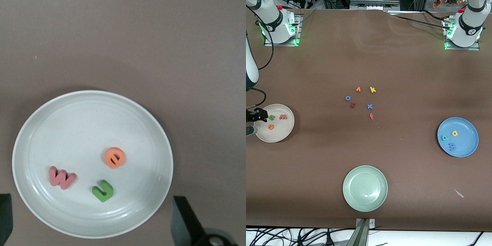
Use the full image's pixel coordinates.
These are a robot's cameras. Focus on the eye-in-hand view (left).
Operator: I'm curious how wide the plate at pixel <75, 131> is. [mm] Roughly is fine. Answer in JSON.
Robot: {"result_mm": 199}
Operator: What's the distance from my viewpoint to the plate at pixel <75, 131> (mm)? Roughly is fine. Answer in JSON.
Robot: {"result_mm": 346}
